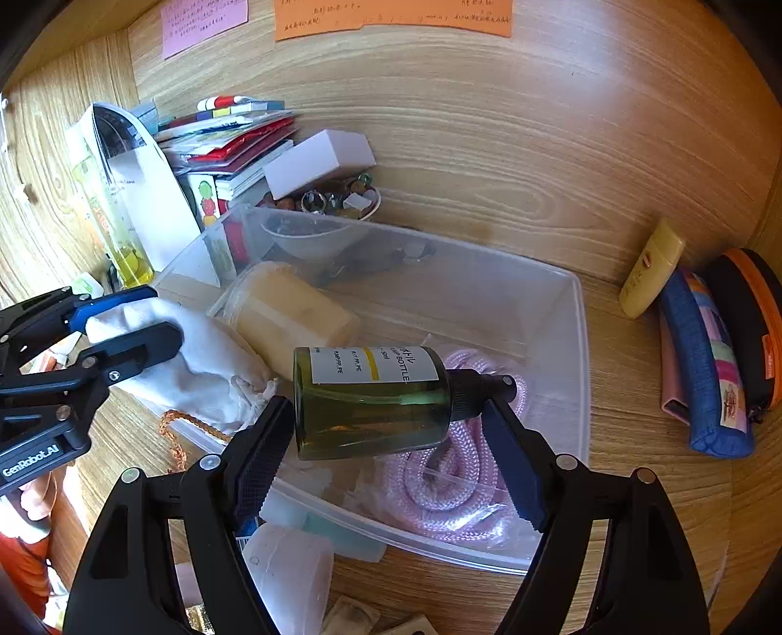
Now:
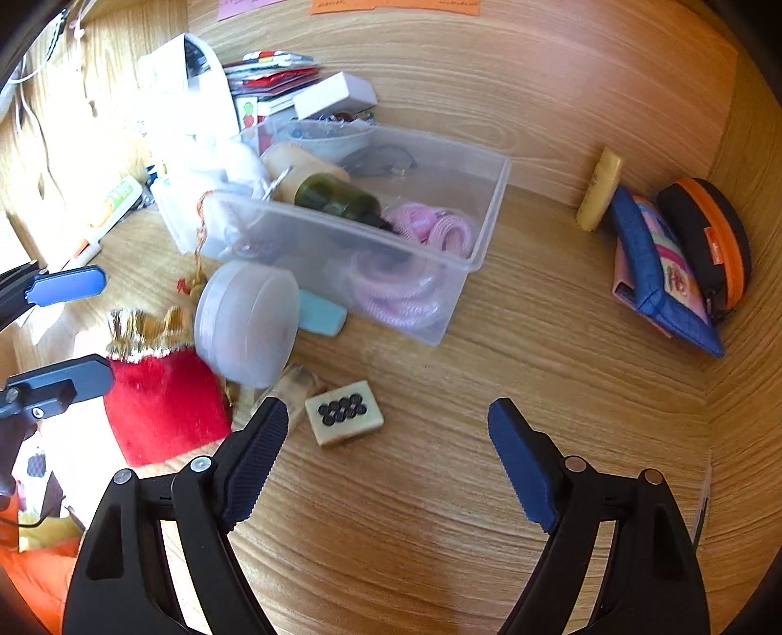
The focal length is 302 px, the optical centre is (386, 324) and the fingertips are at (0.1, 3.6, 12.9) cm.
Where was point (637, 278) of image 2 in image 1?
[694, 408]
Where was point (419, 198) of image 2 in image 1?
[448, 314]
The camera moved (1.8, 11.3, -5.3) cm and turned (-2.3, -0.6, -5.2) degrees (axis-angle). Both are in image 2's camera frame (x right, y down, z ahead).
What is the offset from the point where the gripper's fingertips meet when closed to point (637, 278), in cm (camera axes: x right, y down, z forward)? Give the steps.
Match in image 1: (694, 408)
Lens distortion: too large to triangulate
Depth ≈ 17.7 cm
Right of the camera ≈ 19.9 cm
Down from the camera ≈ -3.7 cm
Offset = (right, down, depth) − fingertips = (19.9, -3.7, 17.7) − (0.1, 3.6, 12.9) = (19.8, -7.3, 4.8) cm
Between the fingers? no
